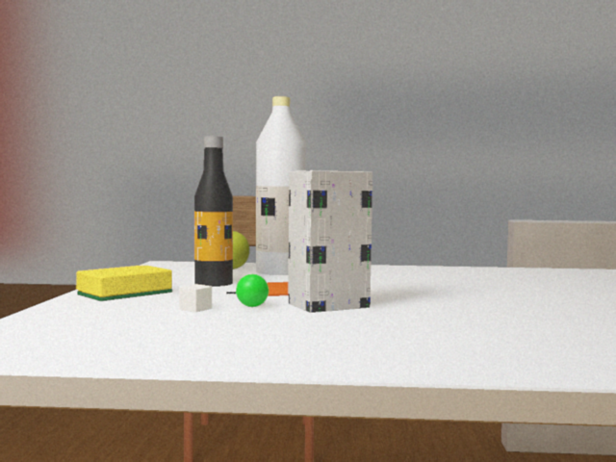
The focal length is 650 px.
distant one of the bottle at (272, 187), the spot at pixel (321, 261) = bottle at (272, 187)
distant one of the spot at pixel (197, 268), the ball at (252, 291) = spot at pixel (197, 268)
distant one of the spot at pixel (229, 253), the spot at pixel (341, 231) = spot at pixel (229, 253)
